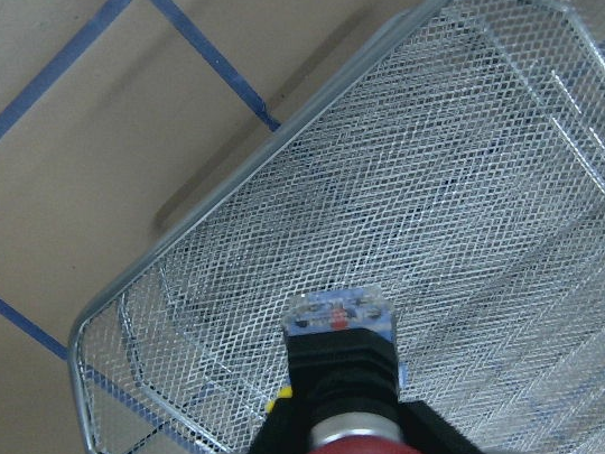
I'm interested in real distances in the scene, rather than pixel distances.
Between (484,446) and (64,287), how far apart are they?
35.7 centimetres

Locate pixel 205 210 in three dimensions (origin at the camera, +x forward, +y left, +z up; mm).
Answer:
(211, 39, 7)

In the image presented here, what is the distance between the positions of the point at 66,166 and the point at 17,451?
252 mm

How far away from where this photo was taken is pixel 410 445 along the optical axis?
0.133 metres

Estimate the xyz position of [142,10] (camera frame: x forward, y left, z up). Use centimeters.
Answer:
(32.6, 9.9, 13.4)

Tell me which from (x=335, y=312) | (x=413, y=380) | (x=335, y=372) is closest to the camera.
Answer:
(x=335, y=372)

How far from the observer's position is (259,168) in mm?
207

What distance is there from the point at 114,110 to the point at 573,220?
0.329 metres

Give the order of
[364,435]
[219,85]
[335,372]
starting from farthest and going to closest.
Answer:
[219,85]
[335,372]
[364,435]

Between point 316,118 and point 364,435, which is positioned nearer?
point 364,435

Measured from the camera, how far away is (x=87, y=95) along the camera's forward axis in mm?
341

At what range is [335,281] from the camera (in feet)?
1.234

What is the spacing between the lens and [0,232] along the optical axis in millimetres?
367

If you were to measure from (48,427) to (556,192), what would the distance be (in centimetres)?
43.6

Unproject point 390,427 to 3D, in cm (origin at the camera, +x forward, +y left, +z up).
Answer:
(13.0, -2.2, -5.1)

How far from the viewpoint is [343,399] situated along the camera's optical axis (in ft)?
0.456

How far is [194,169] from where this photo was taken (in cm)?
36.3

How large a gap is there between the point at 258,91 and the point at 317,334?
0.226 metres

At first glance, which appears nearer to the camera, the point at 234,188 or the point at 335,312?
the point at 335,312

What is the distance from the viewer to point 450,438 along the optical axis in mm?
122

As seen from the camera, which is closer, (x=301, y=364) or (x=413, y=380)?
(x=301, y=364)

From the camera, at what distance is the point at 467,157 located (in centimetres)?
35.6

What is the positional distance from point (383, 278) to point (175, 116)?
0.183m
